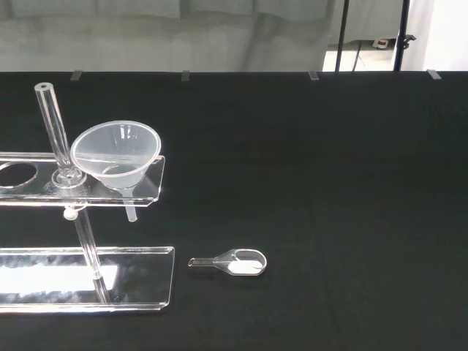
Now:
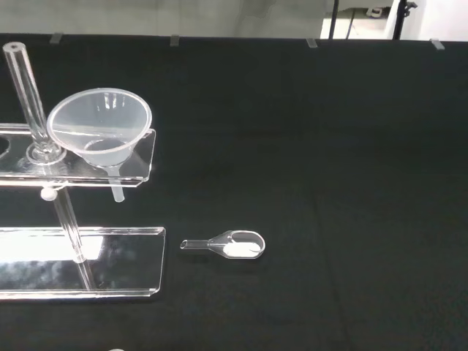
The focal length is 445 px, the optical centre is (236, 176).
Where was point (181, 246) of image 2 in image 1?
[189, 264]
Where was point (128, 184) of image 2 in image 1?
[140, 204]
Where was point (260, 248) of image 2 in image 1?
[262, 266]
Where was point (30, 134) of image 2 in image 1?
[55, 162]
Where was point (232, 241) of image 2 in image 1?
[236, 259]
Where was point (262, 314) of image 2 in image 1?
[264, 326]
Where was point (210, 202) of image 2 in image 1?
[216, 223]
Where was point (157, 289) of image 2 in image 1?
[166, 303]
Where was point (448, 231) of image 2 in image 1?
[441, 249]
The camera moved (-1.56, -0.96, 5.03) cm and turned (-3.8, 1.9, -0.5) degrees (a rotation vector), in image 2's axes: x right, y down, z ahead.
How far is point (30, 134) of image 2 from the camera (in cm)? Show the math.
In image 1: (55, 162)
Lens distortion: small
With the camera's turn undone = (55, 162) rotated by (3.8, -1.9, 0.5) degrees = (37, 130)
Parallax in x = 37 − 30 = 7 px, too small to triangulate
Estimated depth ≈ 42.7 cm
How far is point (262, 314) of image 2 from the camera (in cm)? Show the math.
In image 1: (264, 326)
Lens distortion: small
With the camera's turn undone = (264, 326) rotated by (3.8, -1.9, 0.5) degrees = (248, 294)
Parallax in y = 294 − 314 = -20 px
Pixels from centre = 294 − 176 = 118 px
Depth = (focal length × move down − pixels from centre × move ahead) / parallax = (445 × (-0.96) − 118 × 5.03) / (-20) = (-427.2 − 593.54) / (-20) = -1020.74 / (-20) = 51.0 cm
